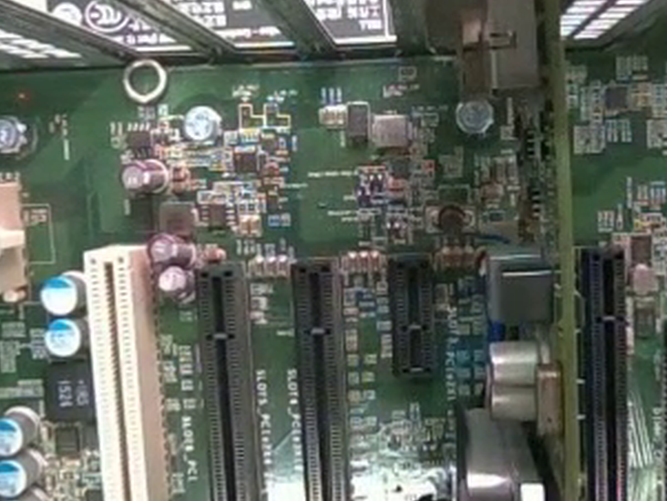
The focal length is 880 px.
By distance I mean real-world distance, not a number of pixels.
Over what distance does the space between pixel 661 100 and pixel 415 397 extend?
0.085 meters

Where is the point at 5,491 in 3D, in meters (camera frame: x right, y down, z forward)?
(-0.069, 0.051, 0.196)

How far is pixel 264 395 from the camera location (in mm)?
196

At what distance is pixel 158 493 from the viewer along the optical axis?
0.195m

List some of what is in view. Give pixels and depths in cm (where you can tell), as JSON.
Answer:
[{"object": "gpu", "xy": [530, 468]}, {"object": "green motherboard", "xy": [349, 202], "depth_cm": 19.1}]

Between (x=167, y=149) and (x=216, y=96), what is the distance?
0.61 inches

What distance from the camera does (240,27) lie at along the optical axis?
0.156 meters

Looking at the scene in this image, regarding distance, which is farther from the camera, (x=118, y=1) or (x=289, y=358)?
(x=289, y=358)

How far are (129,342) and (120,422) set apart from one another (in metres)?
0.017

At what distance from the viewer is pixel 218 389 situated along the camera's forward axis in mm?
194

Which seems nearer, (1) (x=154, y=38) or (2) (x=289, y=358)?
(1) (x=154, y=38)

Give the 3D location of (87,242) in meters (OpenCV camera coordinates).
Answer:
(-0.052, -0.002, 0.197)

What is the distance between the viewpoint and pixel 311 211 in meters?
0.192

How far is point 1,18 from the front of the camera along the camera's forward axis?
140 mm

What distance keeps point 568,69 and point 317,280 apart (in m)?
0.070

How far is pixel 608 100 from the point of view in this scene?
18.3 centimetres

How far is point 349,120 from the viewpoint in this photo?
7.45 inches

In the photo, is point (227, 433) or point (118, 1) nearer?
point (118, 1)
